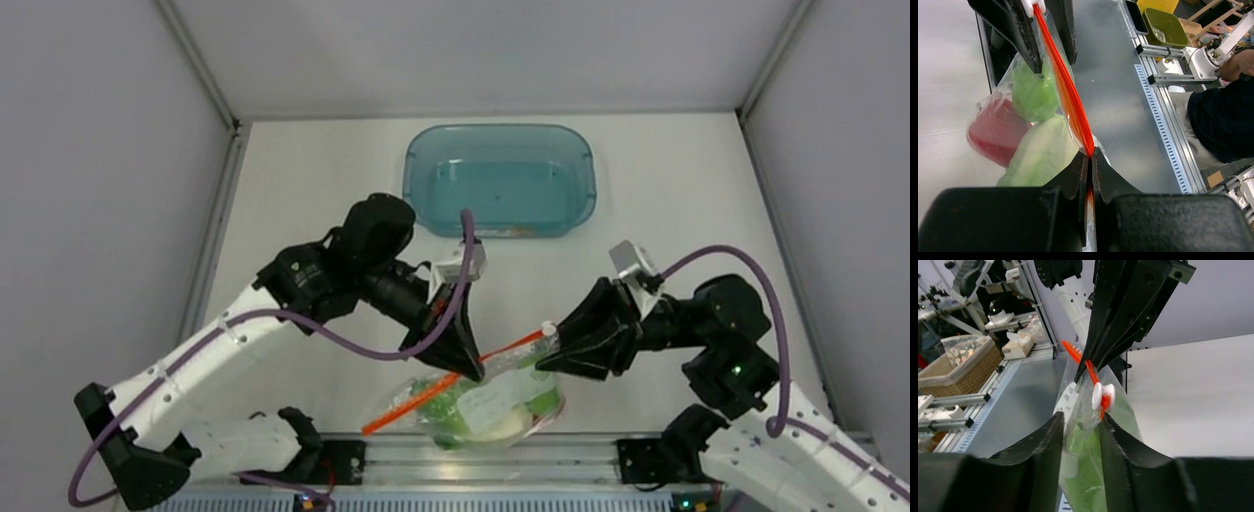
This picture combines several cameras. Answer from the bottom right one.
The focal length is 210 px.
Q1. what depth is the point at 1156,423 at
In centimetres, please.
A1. 50.1 centimetres

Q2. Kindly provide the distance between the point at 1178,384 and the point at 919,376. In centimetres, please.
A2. 121.0 centimetres

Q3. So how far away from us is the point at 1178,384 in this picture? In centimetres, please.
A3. 57.7 centimetres

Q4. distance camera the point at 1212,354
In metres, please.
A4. 0.630 metres

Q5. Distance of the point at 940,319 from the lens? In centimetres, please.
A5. 292.7 centimetres

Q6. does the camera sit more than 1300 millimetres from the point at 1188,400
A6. no

